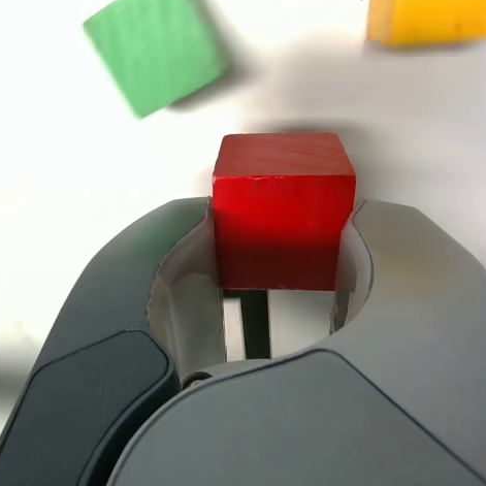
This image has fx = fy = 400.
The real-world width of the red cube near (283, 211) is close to 3.8 centimeters.
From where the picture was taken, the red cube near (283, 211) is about 11.0 centimeters away.
